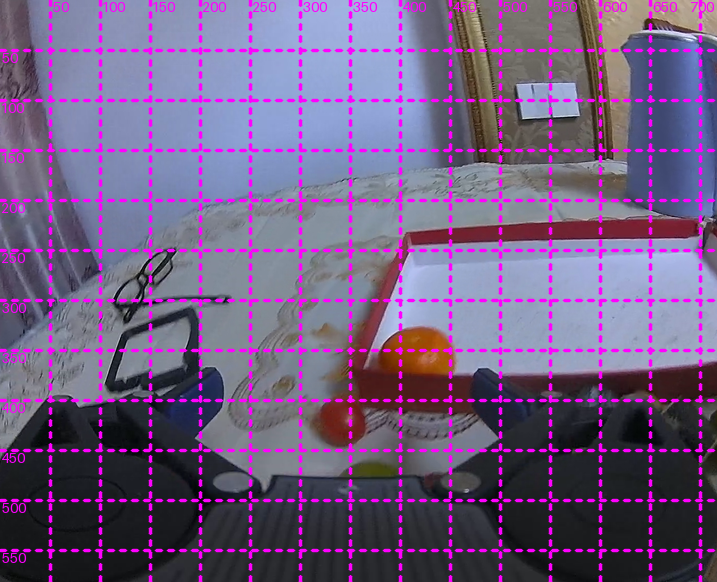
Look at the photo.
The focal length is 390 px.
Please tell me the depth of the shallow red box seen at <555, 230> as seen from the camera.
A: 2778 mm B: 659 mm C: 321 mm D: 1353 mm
C
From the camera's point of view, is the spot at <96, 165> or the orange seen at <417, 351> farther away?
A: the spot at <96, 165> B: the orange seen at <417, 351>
A
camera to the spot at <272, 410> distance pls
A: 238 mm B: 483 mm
A
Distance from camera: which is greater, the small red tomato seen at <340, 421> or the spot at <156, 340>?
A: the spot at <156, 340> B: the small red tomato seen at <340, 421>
A
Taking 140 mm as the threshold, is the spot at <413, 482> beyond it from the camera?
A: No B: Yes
A
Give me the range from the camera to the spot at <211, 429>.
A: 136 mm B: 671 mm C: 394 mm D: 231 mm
D
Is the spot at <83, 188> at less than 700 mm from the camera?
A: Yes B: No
B
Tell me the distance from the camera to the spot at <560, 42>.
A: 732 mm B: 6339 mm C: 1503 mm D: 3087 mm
A
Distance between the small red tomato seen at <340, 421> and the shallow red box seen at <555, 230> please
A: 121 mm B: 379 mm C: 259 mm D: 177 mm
C
